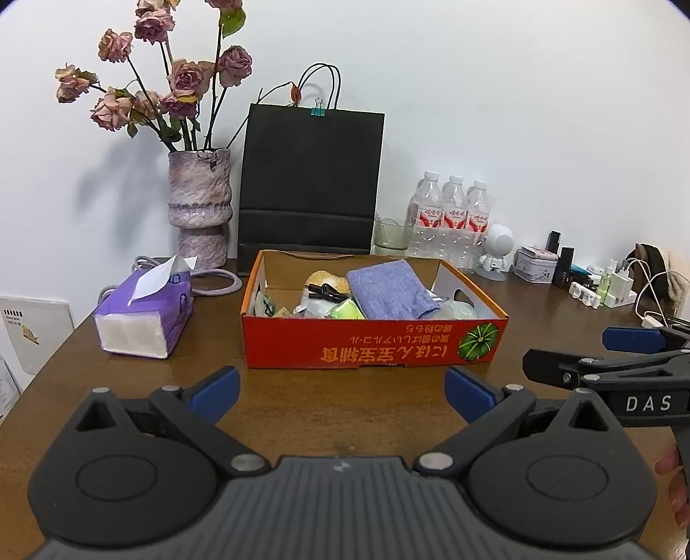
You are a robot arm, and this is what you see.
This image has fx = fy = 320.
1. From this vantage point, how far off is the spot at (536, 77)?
Around 59.6 cm
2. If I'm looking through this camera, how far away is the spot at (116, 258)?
Around 67.0 cm
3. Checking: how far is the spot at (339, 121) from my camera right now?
Around 53.0 cm
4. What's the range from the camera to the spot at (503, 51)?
Around 56.4 cm
